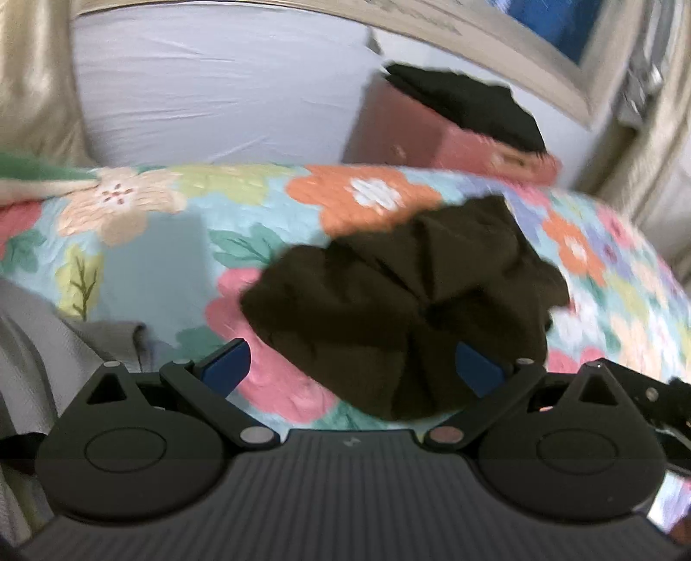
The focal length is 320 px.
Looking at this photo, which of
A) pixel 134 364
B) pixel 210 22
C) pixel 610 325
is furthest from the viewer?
pixel 210 22

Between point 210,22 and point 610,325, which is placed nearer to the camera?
point 610,325

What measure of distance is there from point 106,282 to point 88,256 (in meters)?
0.041

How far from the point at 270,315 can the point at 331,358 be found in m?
0.056

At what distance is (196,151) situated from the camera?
0.725 m

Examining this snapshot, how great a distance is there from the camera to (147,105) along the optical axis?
1.890ft

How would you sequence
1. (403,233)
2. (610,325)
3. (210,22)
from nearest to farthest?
(403,233)
(610,325)
(210,22)

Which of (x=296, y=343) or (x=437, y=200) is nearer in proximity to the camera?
(x=296, y=343)

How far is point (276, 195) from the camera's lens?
1.116 ft

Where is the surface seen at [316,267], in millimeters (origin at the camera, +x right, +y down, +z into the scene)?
(-26, -8, 259)

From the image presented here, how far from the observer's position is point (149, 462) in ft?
0.155

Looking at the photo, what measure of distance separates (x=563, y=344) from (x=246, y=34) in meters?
0.836

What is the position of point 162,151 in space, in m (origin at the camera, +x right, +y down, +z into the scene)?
(-0.477, -0.323, 0.683)

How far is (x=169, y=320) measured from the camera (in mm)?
208

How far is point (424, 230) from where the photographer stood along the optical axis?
0.776ft

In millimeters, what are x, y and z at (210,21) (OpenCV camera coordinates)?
(-313, -576, 505)

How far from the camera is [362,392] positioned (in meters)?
0.207

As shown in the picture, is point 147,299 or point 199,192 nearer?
point 147,299

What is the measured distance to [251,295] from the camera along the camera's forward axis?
239mm

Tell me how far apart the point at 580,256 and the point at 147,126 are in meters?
0.956

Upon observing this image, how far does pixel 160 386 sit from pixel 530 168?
73.8 centimetres

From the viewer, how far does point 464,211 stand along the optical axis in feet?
0.925

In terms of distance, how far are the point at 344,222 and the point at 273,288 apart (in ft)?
0.416
